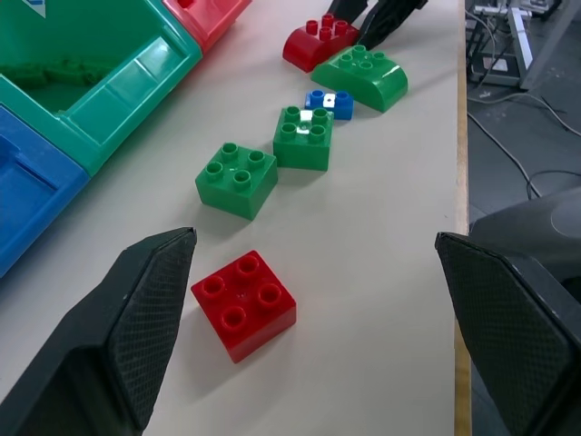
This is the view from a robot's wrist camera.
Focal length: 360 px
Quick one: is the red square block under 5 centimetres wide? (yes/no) yes
